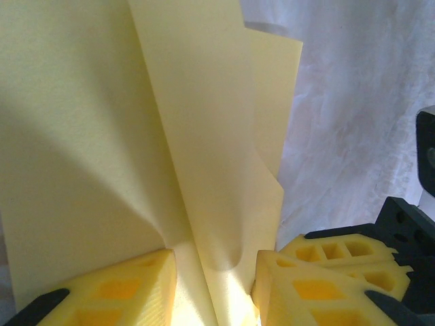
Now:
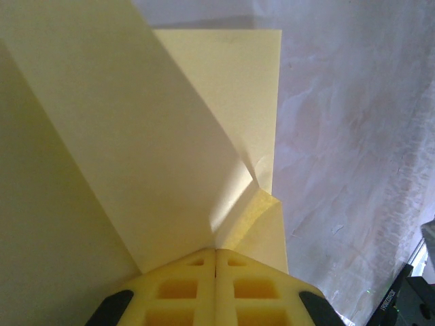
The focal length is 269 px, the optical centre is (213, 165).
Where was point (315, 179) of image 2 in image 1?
[304, 176]
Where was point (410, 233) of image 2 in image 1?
hidden
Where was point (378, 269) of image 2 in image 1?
hidden
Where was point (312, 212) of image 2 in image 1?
[300, 208]
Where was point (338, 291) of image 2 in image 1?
hidden
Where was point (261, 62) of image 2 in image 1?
[269, 62]
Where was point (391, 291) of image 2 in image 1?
hidden
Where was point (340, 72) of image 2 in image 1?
[331, 84]
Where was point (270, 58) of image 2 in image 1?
[276, 60]
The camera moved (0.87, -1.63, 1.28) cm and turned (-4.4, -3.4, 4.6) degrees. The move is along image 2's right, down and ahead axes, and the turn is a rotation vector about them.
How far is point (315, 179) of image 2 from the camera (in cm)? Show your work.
In image 1: (304, 176)
Lens distortion: small
With the camera's turn undone = (304, 176) rotated by (4.4, 3.4, -4.6) degrees = (322, 147)
Disparity in y = 147 - 179 = -32 px
Pixels from centre = 147 - 165 = -18 px
Depth = (focal length * move down - pixels from centre * move ahead) / disparity = (269 * (-1.63) - (-18) * 1.28) / (-32) = (-438.47 - (-23.04)) / (-32) = -415.43 / (-32) = 13.0 cm
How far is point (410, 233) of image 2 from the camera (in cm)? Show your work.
In image 1: hidden, so can't triangulate
Depth by eye ≈ 37.0 cm
